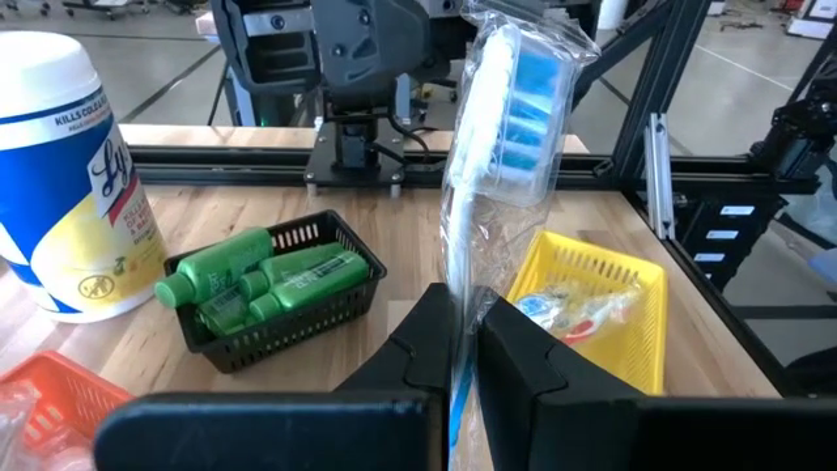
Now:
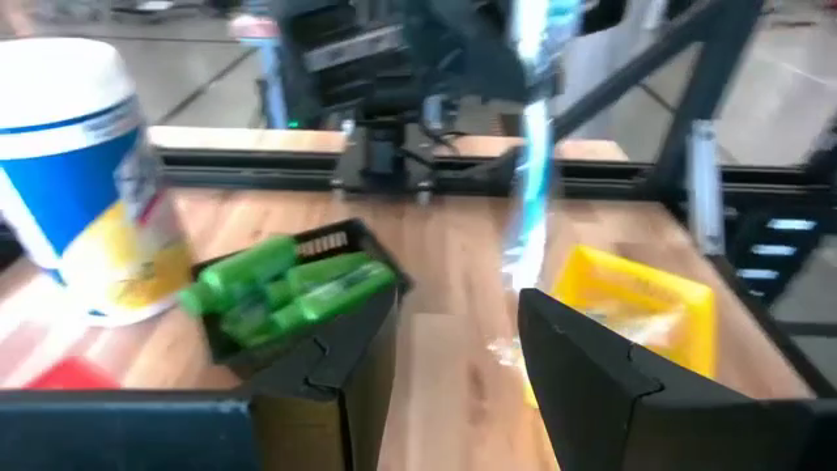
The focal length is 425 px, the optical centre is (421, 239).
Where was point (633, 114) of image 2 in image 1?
[596, 109]
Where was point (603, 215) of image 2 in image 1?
[566, 204]
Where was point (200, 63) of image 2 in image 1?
[163, 61]
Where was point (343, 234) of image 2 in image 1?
[315, 226]
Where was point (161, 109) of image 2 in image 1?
[125, 107]
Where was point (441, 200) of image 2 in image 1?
[411, 193]
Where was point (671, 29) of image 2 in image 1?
[624, 28]
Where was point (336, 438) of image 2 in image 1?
on the gripper
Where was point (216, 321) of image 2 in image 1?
[192, 312]
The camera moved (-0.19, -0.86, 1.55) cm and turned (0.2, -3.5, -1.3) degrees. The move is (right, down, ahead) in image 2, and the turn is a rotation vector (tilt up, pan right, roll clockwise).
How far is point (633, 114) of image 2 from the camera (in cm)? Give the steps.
Same point in image 1: (596, 109)
Lens distortion: small
With the camera's turn undone = (596, 109) rotated by (-0.2, 3.5, 1.3) degrees = (630, 111)
Parallax in x = 630 − 633 = -3 px, too small to triangulate
Depth ≈ 272.1 cm
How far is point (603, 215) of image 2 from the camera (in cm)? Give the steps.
Same point in image 1: (566, 204)
Lens distortion: small
With the camera's turn undone = (566, 204) rotated by (-0.2, 3.5, 1.3) degrees = (596, 208)
Parallax in x = 596 − 603 = -7 px, too small to triangulate
Depth ≈ 52.0 cm
